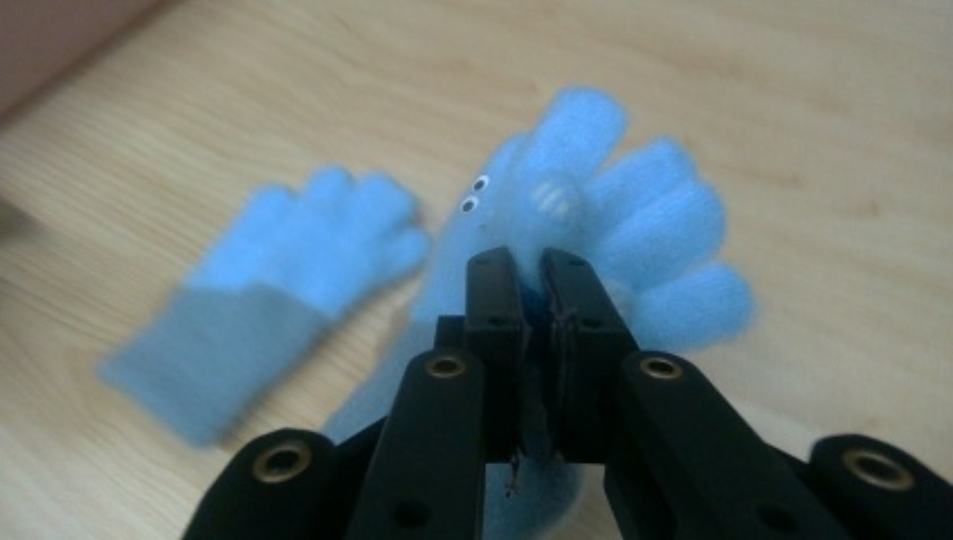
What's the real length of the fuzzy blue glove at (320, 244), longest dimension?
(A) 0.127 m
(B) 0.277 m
(A)
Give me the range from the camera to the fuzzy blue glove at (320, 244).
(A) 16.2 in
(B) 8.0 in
(B)
